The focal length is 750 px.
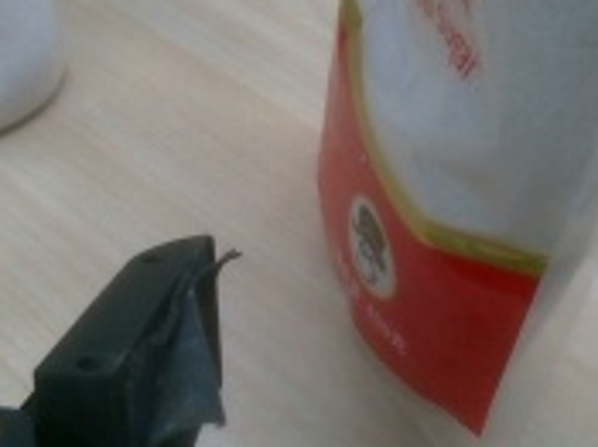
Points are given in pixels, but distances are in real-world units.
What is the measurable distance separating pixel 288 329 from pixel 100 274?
0.051m

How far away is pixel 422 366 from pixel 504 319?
0.091ft

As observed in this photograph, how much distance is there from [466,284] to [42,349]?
0.331ft

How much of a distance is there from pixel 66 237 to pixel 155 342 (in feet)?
0.452

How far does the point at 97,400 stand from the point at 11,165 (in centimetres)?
17.4

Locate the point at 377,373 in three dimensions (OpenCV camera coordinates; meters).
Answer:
(0.019, 0.036, 0.178)

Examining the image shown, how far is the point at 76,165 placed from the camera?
8.83 inches

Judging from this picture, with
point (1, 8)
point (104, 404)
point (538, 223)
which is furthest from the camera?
point (1, 8)

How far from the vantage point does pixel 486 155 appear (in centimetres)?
11.7

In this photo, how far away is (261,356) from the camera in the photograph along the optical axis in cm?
18.0

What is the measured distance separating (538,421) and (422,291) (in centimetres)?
5.4

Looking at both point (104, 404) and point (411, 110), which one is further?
point (411, 110)

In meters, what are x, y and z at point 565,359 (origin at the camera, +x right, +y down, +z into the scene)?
(0.068, 0.035, 0.184)

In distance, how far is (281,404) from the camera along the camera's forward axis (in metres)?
0.171

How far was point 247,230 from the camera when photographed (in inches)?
8.25

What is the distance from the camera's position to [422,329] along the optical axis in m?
0.151

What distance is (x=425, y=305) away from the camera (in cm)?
14.6

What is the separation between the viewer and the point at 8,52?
0.715 ft

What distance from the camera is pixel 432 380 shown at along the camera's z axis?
157mm

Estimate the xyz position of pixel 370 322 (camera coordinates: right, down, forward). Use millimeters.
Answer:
(16, 22, 167)

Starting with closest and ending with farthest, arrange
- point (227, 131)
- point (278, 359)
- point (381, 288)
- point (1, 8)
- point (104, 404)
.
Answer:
point (104, 404) → point (381, 288) → point (278, 359) → point (1, 8) → point (227, 131)

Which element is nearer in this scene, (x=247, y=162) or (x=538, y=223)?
(x=538, y=223)
